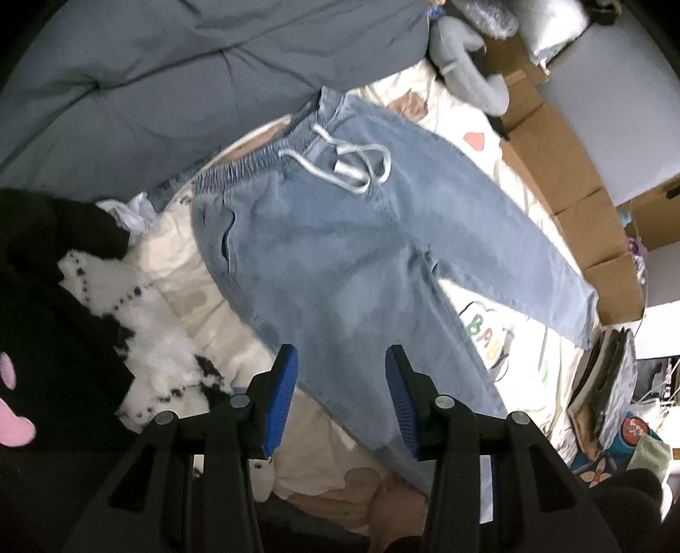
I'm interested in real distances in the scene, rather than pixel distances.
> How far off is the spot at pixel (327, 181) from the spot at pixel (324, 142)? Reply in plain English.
Straight-line distance, the spot at pixel (324, 142) to the spot at pixel (327, 181): 0.081 metres.
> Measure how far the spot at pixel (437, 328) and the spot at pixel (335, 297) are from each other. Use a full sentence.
The 3D distance between the spot at pixel (437, 328) and the spot at pixel (335, 297) comes to 0.194 metres.
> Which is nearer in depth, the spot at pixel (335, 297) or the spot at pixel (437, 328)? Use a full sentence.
Looking at the spot at pixel (335, 297) and the spot at pixel (437, 328), the camera sits closer to the spot at pixel (335, 297).
